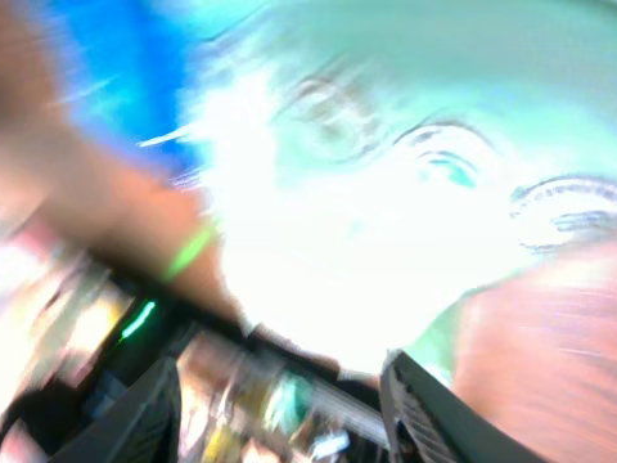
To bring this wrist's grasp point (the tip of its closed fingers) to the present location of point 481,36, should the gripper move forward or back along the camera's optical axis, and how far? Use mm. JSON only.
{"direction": "back", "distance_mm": 19}

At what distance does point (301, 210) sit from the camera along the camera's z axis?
0.516 feet

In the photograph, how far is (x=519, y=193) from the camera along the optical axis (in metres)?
0.099

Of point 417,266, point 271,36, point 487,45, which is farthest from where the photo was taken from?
point 417,266

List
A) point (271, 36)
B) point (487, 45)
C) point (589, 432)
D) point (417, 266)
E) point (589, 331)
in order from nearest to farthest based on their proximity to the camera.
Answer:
point (487, 45), point (271, 36), point (589, 331), point (417, 266), point (589, 432)

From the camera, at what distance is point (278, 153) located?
0.448ft

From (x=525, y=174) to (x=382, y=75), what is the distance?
0.123ft

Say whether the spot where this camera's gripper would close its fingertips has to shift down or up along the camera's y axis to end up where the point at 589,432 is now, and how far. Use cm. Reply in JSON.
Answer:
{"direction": "down", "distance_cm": 4.5}

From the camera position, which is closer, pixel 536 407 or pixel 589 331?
pixel 589 331

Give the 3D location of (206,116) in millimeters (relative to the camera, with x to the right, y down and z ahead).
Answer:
(-36, -40, 142)

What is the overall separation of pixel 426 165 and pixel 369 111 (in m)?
0.020

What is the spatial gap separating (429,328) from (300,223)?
0.069 metres

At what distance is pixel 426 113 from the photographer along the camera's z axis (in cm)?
9.5

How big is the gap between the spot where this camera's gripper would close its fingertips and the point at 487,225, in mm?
69

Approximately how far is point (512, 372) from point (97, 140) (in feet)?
0.744

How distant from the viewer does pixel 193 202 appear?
0.211 m

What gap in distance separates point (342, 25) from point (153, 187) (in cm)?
16.9

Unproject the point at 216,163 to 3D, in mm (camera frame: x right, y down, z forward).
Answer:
(-37, -27, 165)

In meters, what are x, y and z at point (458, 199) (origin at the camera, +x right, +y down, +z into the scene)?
(0.038, -0.008, 0.110)

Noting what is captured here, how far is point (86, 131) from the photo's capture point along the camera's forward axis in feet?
0.711

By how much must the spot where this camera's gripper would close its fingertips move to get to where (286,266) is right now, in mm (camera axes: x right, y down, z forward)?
(-2, -17, 116)

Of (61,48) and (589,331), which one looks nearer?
(589,331)

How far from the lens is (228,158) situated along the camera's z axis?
0.157m

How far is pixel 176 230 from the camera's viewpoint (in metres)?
0.265

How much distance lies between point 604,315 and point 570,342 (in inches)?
0.83

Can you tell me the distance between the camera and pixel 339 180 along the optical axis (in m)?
0.131
